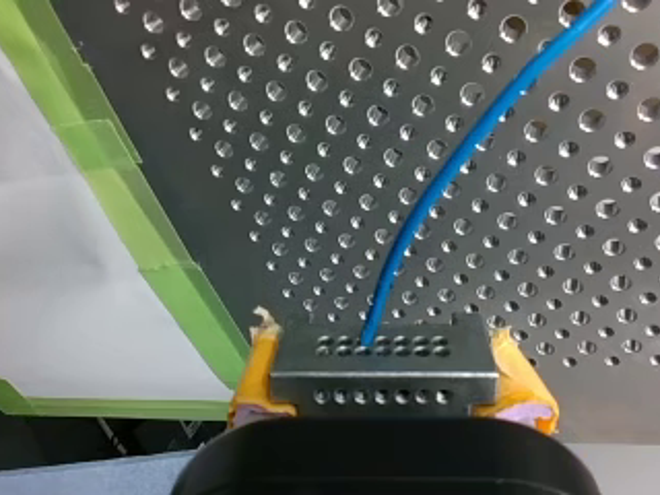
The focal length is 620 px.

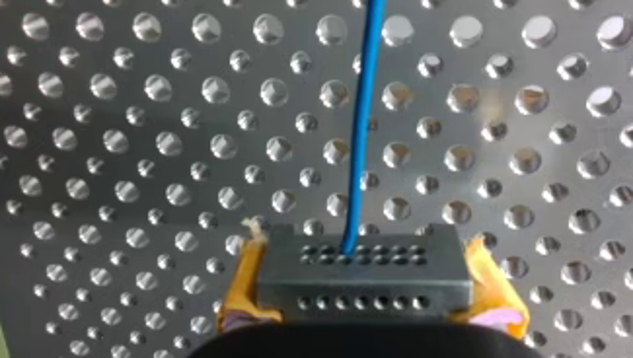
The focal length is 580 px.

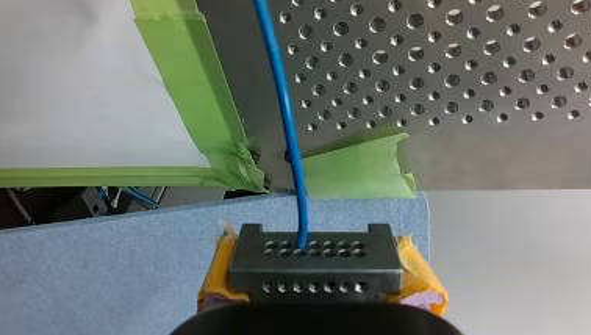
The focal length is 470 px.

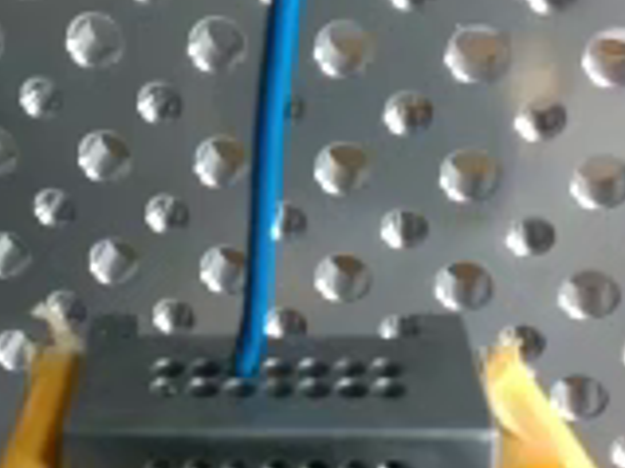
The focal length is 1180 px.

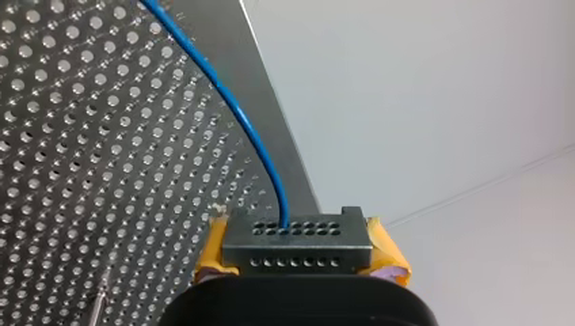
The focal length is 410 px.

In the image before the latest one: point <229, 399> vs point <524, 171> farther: point <524, 171>
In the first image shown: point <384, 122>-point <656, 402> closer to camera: point <384, 122>
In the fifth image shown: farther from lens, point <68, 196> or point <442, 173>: point <442, 173>
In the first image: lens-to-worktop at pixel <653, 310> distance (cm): 27.0
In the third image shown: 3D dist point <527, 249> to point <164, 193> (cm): 74.5
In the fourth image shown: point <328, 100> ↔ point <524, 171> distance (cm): 3.3
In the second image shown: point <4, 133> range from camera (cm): 22.3
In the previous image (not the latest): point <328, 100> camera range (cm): 18.6
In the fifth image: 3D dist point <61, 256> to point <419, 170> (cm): 105.3
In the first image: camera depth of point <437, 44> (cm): 22.9
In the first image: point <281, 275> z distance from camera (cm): 33.9
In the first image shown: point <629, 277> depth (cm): 26.3
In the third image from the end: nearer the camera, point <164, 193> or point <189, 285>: point <189, 285>
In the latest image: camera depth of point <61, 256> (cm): 40.7
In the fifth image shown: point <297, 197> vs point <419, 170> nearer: point <297, 197>
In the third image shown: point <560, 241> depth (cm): 66.8
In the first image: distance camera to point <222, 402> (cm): 45.7
